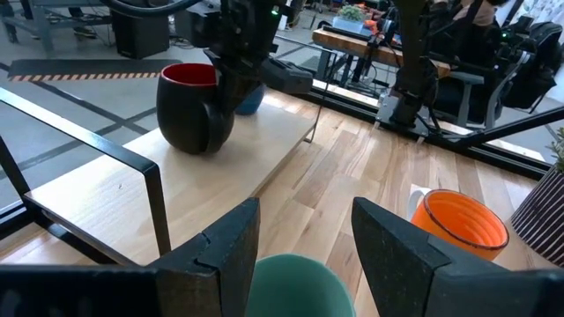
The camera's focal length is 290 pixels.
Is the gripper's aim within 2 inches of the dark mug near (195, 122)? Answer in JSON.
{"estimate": false}

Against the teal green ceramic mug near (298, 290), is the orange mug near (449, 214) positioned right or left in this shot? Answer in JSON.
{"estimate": "right"}

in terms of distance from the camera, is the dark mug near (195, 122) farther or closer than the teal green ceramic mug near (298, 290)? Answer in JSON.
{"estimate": "farther"}

